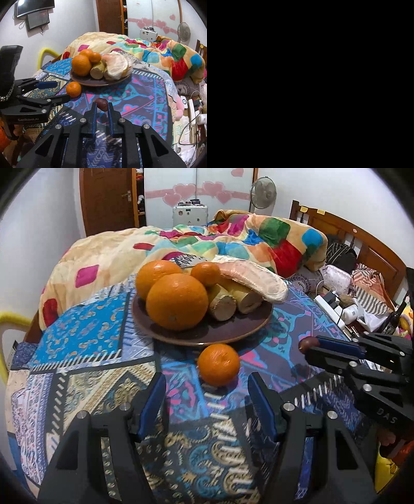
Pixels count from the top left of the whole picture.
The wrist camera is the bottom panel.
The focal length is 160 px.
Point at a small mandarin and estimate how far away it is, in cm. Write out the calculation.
Position in the image: (219, 364)
Opposite edges: (200, 378), (236, 352)
Size in the image = √((236 − 200)² + (378 − 352)²) = 44 px
True size ≈ 3.7 cm
Distance from the camera = focal length × true size ÷ size in the image = 160 × 3.7 ÷ 44 = 13.5 cm
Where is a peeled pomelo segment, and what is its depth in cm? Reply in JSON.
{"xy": [255, 281], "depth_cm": 17.1}
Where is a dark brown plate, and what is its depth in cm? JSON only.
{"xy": [222, 333], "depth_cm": 17.3}
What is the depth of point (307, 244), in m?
0.45
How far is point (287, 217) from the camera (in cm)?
120.7
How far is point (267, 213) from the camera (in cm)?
144.2
